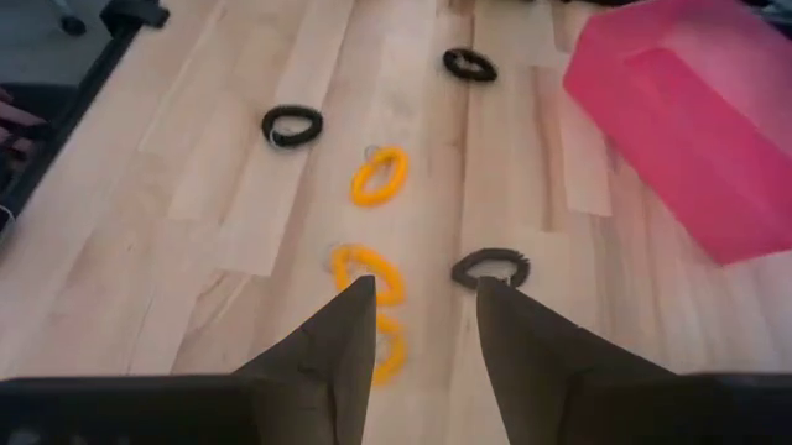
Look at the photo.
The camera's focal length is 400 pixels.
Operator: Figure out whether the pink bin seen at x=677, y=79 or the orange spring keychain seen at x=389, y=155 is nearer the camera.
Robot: That's the orange spring keychain.
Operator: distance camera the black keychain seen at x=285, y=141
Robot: Close to 13.6 inches.
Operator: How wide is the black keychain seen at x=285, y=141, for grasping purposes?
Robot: Approximately 2.1 inches.
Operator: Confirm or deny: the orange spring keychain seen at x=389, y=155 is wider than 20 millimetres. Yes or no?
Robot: Yes.
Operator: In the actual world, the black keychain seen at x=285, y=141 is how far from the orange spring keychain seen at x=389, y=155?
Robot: They're about 3.6 inches apart.
